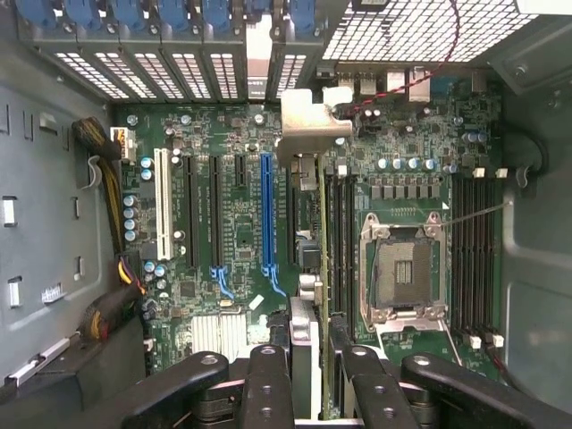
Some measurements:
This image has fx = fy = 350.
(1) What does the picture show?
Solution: A black gripper is positioned over a green motherboard inside an open computer case.
(2) From where the camera sits, does pixel (73, 182) lie nearer than the CPU socket located at (399, 268)?
Solution: yes
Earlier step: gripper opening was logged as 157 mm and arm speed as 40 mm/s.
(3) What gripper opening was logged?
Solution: The logged gripper opening was 157 mm.
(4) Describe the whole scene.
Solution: An open grey metal computer case holds a green circuit board with black, white and blue slots and an exposed CPU socket on the right. Bundled cables run along the left side, and perforated metal lines the top. Black gripper fingers reach in from the bottom, around a card seen edge-on.
(5) Say the depth of the motherboard located at (232, 242). Give it in cm.
Solution: approximately 28.9 cm
(6) Do you think pixel (229, 48) or pixel (273, 118) is closer to the camera?
Solution: pixel (229, 48)
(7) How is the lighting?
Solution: Bright enough to see clearly
(8) Between the motherboard located at (232, 242) and the CPU socket located at (399, 268), how far is it in cm?
Solution: approximately 14.3 cm
